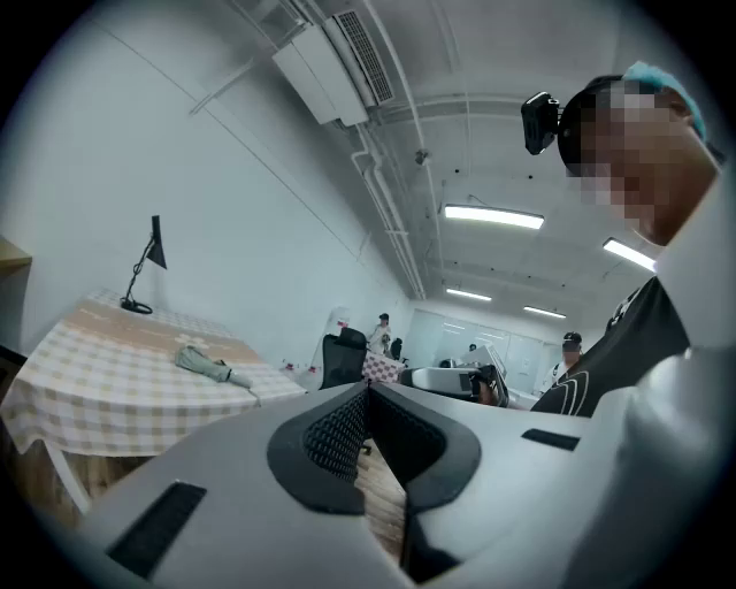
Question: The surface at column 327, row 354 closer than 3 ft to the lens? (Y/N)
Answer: N

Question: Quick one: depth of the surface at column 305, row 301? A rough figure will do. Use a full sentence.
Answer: The estimated depth of the surface at column 305, row 301 from the camera is 6 ft.

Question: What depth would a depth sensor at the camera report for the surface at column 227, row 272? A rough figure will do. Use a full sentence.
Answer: From the look of it, the surface at column 227, row 272 is 3 ft from the camera.

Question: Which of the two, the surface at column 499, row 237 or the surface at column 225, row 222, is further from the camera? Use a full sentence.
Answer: Of the surface at column 499, row 237 and the surface at column 225, row 222, the one farther from the camera is the surface at column 499, row 237.

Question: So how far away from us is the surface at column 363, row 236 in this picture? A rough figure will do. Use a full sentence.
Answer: The surface at column 363, row 236 lies at roughly 8 ft from the camera.

